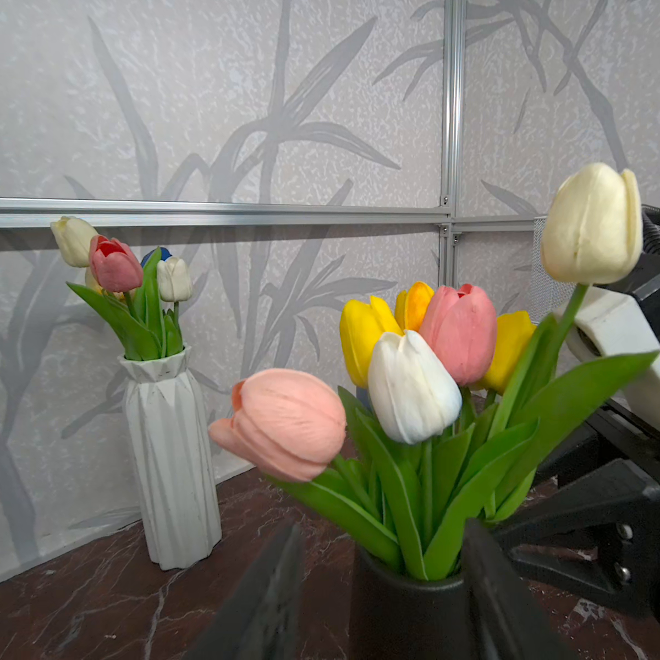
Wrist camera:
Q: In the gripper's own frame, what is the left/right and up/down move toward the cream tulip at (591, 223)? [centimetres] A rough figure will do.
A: 8 centimetres right, 6 centimetres up
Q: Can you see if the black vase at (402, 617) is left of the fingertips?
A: no
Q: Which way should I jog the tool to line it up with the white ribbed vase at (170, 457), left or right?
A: left
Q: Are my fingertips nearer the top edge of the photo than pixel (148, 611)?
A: yes
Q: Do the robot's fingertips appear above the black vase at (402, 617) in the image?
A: yes
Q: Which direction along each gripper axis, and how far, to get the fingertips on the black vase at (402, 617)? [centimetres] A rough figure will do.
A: 1 centimetre right, 10 centimetres down, 4 centimetres forward
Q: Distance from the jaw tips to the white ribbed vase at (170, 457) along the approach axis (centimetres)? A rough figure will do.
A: around 24 centimetres
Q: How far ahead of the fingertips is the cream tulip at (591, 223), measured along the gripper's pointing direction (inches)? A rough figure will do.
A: around 3 inches
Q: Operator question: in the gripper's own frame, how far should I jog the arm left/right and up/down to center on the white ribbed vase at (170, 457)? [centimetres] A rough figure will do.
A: 22 centimetres left, 21 centimetres down
